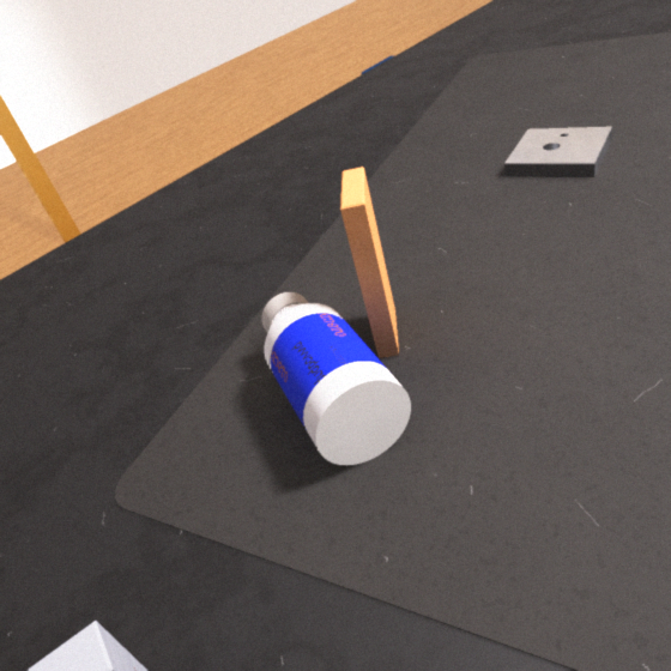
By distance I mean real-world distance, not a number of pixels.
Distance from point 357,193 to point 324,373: 89 millimetres
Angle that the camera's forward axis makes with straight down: 53 degrees
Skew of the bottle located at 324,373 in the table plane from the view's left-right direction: 66 degrees
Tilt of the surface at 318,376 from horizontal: 24 degrees
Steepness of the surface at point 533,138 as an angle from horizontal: 0 degrees
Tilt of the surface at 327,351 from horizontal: 1 degree
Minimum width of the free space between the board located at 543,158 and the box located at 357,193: 181 millimetres
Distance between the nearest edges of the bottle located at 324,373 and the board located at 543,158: 219 millimetres
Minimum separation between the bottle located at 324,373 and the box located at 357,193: 11 millimetres
